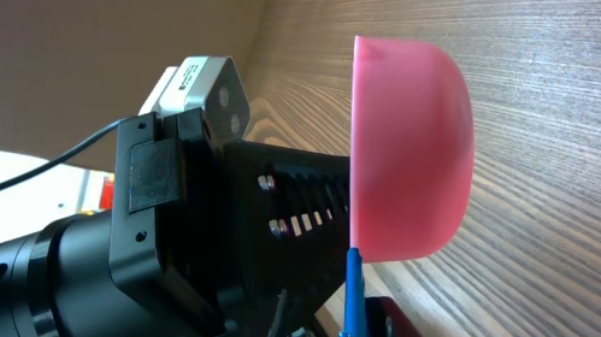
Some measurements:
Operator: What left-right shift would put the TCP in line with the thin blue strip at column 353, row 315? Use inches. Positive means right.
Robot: 0.2
